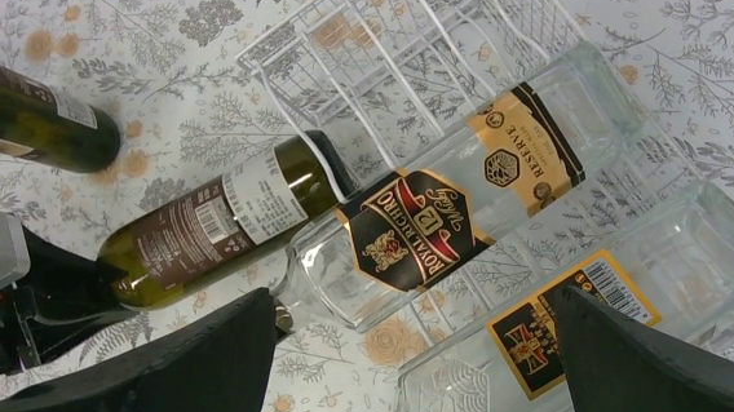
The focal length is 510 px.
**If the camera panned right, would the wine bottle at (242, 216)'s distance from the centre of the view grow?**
Yes

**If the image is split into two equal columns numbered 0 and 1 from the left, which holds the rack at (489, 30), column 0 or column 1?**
Column 1

